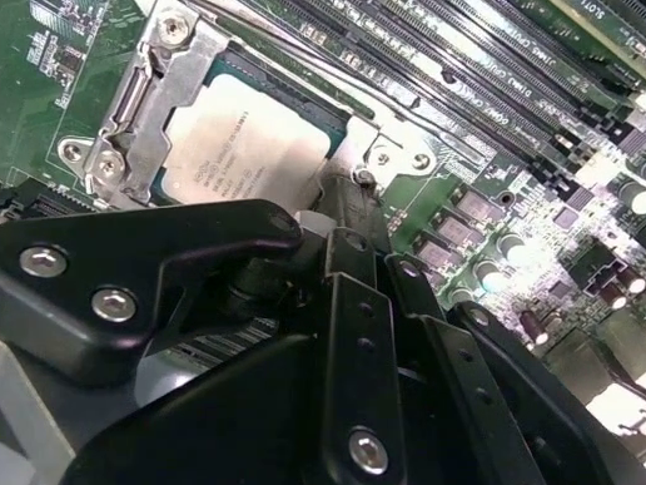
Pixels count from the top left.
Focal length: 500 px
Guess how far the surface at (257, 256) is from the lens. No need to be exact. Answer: The camera is 4 in from the surface at (257, 256).
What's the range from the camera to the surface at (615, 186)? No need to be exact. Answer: 6 in from the camera.
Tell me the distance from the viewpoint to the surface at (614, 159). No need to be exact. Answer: The camera is 6 in from the surface at (614, 159).
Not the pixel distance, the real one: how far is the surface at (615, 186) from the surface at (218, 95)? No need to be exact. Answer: About 5 in, straight-line.
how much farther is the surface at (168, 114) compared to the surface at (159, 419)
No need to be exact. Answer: Roughly 3 in farther from the camera.
